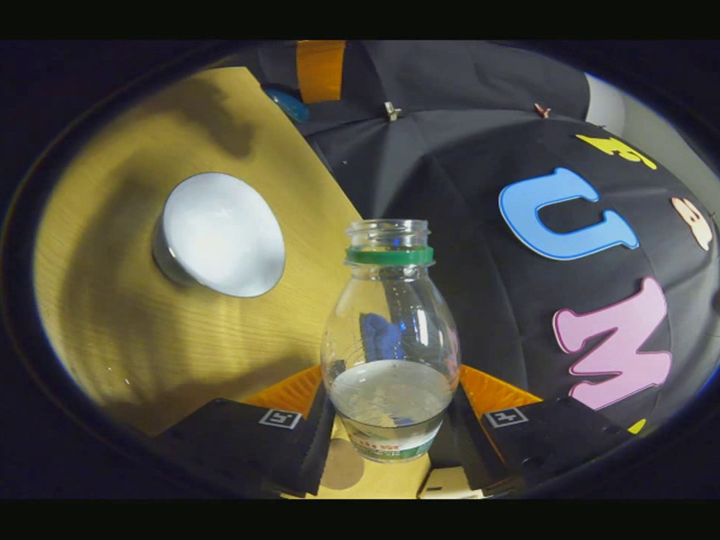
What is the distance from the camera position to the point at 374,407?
8.3cm

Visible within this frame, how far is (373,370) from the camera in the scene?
0.282ft

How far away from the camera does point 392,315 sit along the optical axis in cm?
8.7

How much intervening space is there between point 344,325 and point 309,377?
5.4cm

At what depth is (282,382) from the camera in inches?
4.20

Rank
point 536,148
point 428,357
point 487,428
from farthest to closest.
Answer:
point 536,148, point 428,357, point 487,428

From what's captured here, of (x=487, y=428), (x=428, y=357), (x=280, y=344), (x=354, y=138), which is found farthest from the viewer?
(x=354, y=138)

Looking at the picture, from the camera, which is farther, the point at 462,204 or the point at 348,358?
the point at 462,204

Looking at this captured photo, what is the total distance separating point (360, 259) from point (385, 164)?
555 millimetres

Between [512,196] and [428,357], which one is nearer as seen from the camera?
[428,357]

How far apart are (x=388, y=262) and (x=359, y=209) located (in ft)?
1.85

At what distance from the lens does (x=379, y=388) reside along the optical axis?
0.08 m

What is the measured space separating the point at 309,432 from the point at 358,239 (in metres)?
0.09

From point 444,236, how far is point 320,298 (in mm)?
380

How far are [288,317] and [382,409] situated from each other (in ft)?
0.44

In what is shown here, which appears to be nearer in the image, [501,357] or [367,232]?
[367,232]

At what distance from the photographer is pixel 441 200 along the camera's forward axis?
1.661 ft

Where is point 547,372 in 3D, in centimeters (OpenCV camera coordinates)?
(38.1, 23.4, 29.0)

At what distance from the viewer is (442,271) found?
51.0 cm

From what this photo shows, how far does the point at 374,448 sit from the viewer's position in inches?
3.42

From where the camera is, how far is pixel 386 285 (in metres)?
0.09

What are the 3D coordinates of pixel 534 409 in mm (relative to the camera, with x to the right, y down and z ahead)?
(71, 65, 53)

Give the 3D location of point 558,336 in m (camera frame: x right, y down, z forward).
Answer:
(0.405, 0.147, 0.306)
